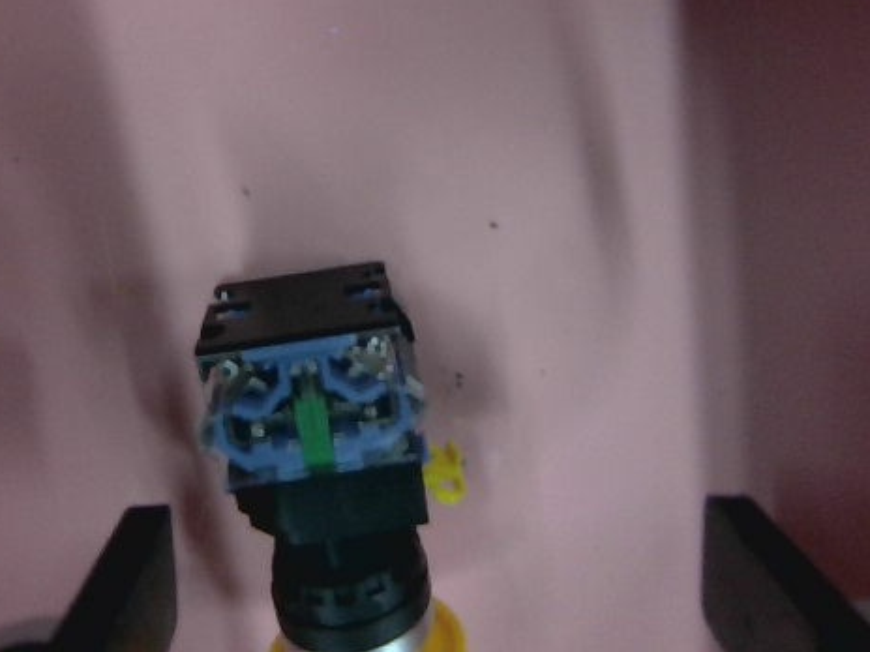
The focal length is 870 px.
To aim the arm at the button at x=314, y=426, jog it 2.0 cm left and 2.5 cm up.
